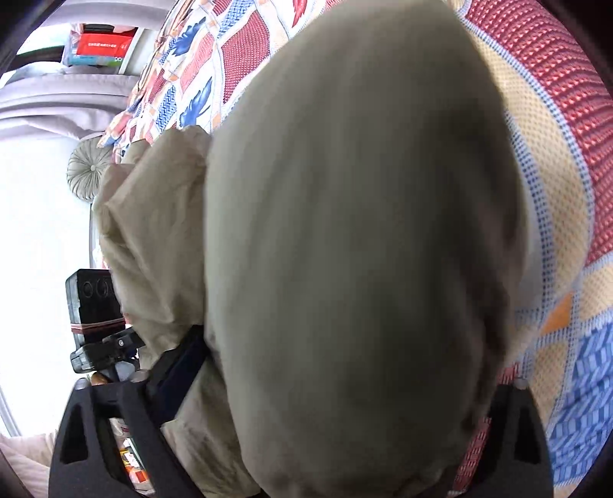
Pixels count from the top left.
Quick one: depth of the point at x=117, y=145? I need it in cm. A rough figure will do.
approx. 69 cm
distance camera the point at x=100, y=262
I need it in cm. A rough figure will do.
approx. 76 cm
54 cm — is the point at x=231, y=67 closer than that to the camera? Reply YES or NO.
YES
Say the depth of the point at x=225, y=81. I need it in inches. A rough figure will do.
approx. 9 in
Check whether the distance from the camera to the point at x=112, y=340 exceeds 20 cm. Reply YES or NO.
NO
